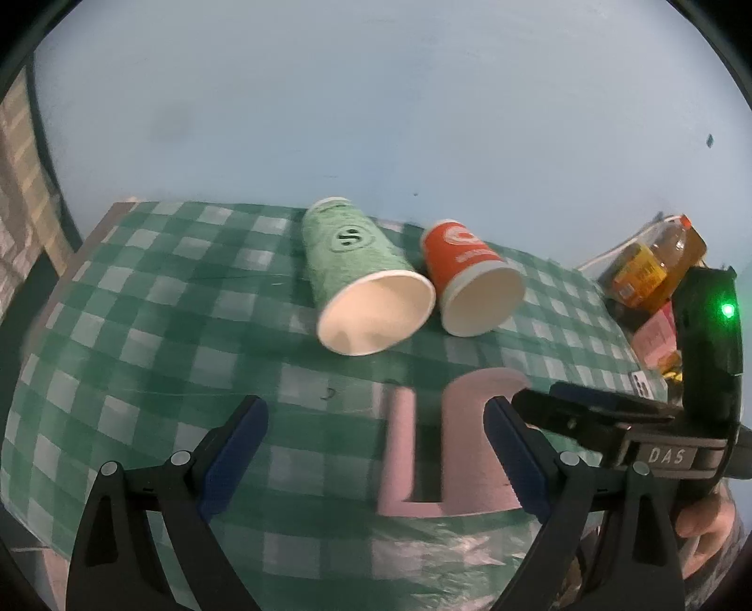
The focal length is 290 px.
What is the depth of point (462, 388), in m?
0.19
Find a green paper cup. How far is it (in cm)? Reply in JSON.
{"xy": [372, 300], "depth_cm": 24.6}
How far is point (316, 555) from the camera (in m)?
0.13
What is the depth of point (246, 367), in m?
0.20
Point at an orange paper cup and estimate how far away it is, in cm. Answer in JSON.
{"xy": [479, 289], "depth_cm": 24.2}
